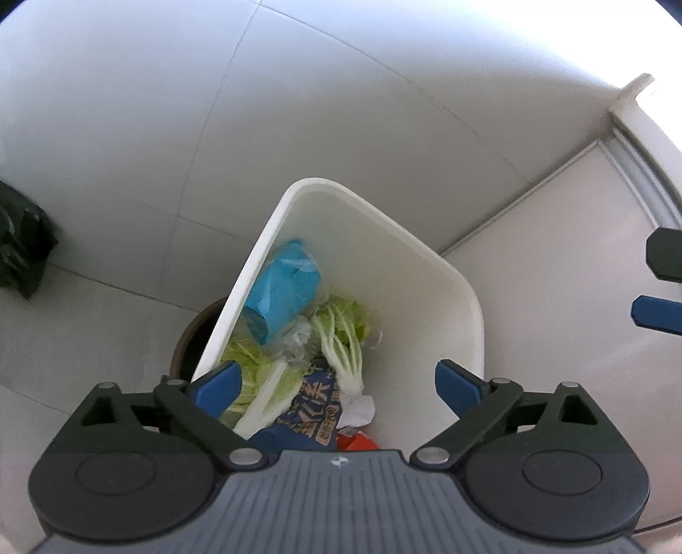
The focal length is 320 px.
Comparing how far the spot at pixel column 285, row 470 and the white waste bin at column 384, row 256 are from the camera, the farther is the white waste bin at column 384, row 256.
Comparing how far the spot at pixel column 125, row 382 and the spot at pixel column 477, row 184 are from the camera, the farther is the spot at pixel column 125, row 382.
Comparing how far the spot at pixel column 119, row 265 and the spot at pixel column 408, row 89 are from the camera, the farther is the spot at pixel column 119, row 265.
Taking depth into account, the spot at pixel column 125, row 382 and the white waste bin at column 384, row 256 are 529 mm apart.
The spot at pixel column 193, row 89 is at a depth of 222 mm.
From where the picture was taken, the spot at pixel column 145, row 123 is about 245 mm away.
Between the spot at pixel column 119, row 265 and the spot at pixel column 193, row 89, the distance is 375 mm.
